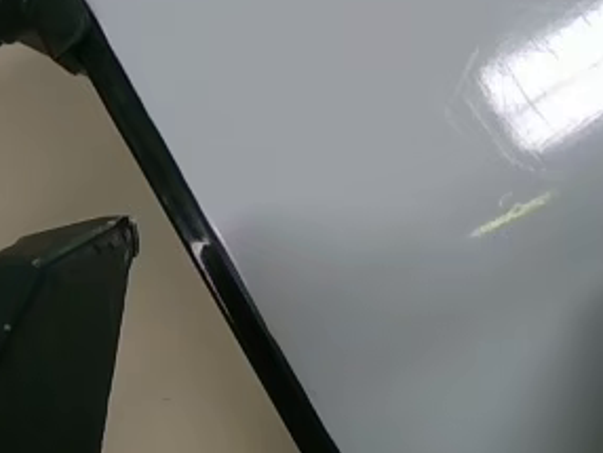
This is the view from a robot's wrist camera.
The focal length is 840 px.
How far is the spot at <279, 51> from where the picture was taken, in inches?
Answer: Around 5.3 in
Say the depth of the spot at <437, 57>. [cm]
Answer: Around 13.1 cm
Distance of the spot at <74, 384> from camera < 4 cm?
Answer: No
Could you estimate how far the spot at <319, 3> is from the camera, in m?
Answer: Around 0.136 m
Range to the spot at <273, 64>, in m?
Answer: Around 0.136 m
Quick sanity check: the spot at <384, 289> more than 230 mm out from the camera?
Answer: No
